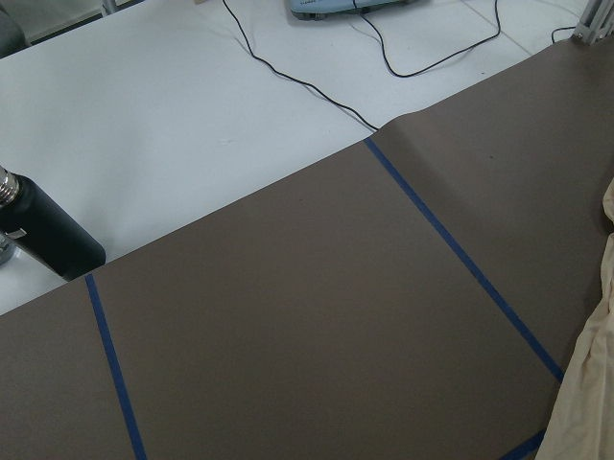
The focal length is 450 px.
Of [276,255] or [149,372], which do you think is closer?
[149,372]

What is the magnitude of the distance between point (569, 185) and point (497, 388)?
273mm

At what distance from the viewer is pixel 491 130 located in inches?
23.62

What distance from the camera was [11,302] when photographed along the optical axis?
64.8cm

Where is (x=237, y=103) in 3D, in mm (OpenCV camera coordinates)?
(-129, -238, 819)

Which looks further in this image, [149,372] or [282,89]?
[282,89]

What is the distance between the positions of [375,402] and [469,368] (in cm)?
10.2

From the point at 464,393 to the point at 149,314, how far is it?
0.354m

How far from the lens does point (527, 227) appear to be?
1.724 ft

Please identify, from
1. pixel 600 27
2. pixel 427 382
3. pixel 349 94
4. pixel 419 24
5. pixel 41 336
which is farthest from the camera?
pixel 419 24

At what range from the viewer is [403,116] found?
62.5 centimetres

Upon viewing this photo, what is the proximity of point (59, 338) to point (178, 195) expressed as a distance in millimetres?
292

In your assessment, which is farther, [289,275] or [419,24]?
[419,24]

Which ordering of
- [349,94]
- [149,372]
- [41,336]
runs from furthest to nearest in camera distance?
1. [349,94]
2. [41,336]
3. [149,372]

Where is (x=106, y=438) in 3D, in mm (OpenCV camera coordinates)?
(-205, 211, 455)

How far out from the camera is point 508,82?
2.095 feet

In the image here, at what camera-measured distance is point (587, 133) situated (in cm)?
58.3

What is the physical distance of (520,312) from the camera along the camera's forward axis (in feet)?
1.564

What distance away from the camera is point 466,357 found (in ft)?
1.507

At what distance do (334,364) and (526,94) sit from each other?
18.20 inches

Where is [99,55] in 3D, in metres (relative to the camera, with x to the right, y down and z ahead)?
(-0.432, -0.369, 0.924)

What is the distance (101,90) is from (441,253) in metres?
0.726

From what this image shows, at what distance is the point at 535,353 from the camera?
455mm
